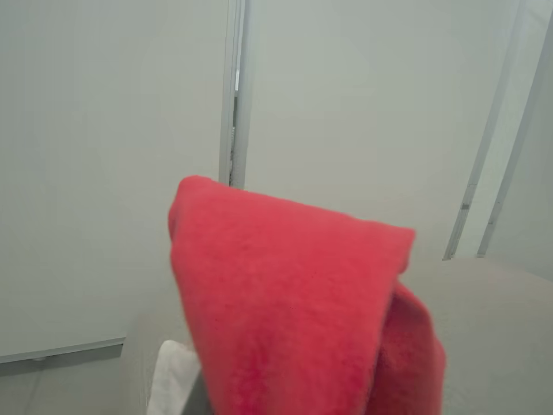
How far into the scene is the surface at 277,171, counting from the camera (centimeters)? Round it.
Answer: 87 centimeters
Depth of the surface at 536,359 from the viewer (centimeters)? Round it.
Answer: 37 centimeters
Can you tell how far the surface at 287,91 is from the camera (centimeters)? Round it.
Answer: 81 centimeters
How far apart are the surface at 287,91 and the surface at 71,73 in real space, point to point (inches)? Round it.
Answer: 21 inches
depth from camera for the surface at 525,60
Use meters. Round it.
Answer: 0.97 meters
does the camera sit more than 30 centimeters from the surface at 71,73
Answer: Yes
